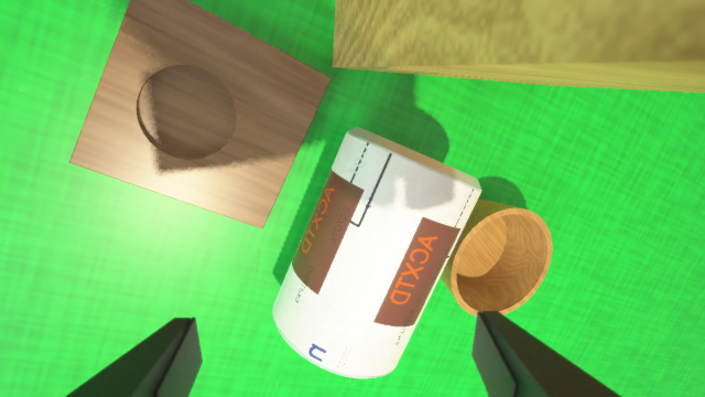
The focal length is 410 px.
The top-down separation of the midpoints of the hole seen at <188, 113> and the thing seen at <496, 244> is 7.7 inches.
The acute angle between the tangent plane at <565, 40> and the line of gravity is 0 deg.
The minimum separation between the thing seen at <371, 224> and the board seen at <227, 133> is 0.8 inches.
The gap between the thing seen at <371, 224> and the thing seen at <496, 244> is 0.6 inches.
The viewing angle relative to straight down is 25 deg.
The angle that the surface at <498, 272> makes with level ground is 81 deg.
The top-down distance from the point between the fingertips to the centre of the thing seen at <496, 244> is 5.5 inches.
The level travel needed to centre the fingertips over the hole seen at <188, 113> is 2.5 inches.
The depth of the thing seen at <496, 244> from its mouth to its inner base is 1.3 inches.
